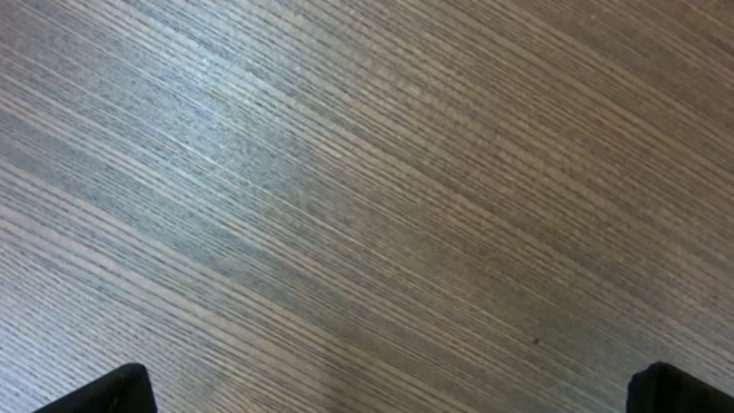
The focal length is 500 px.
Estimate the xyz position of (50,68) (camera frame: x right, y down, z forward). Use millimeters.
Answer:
(-118, -52, 195)

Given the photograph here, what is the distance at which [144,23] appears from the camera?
0.194 meters

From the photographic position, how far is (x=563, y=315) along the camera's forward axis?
188mm

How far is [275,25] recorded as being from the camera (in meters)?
0.193

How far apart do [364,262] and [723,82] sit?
158 mm

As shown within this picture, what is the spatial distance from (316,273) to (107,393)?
0.111 metres

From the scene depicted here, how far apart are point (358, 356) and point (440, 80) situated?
0.360 ft

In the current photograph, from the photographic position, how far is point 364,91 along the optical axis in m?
0.191

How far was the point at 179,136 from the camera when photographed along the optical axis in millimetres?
193

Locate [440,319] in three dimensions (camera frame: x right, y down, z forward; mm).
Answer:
(28, 43, 189)

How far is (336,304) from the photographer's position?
191 millimetres

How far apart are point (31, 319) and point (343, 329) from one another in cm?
11.6

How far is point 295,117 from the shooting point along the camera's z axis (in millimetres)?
192

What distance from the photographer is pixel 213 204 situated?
0.193m

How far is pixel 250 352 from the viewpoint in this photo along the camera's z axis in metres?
0.191

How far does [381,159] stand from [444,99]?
33mm

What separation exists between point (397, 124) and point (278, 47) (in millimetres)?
53

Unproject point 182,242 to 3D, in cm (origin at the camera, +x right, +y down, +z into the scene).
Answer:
(-6.9, 1.4, 19.3)
